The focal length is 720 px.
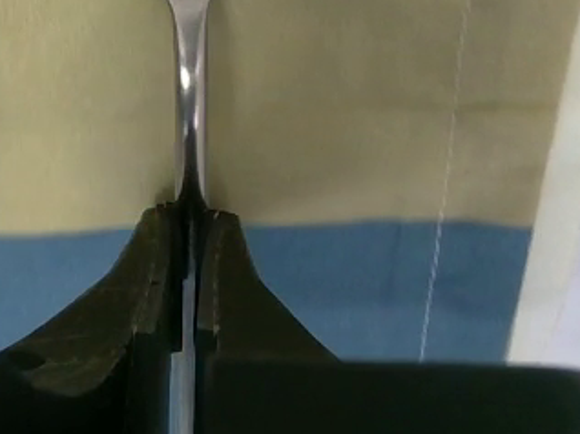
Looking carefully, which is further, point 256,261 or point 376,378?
point 256,261

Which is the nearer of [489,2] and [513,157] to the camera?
[489,2]

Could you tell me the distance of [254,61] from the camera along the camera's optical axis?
13.0 cm

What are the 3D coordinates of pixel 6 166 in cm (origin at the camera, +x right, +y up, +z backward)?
(-5.7, 1.0, -13.9)

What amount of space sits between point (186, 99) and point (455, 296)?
0.084 m

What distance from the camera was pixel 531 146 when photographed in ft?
0.493

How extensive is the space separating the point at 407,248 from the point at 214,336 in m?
0.087

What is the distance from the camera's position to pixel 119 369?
7.2cm

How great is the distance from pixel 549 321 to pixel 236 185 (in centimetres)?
9.1

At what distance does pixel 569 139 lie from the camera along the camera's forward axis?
15.1cm

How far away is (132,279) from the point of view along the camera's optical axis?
10.5cm

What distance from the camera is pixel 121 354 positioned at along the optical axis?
0.255 feet

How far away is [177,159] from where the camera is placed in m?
0.142

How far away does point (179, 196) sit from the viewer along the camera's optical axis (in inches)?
5.72

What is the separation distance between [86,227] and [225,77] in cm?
4.7

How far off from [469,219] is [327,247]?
3.1cm

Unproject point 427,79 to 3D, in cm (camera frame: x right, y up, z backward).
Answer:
(2.6, 2.6, -13.7)

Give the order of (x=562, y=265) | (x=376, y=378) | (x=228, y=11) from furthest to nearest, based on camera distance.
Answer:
(x=562, y=265) → (x=228, y=11) → (x=376, y=378)

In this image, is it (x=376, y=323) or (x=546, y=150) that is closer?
(x=546, y=150)

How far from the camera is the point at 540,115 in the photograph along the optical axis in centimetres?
14.6

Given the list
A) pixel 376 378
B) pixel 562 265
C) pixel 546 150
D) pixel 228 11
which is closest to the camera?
pixel 376 378

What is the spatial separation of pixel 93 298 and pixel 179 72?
4.8 centimetres

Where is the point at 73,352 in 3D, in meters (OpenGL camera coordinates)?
(-0.024, -0.015, -0.078)
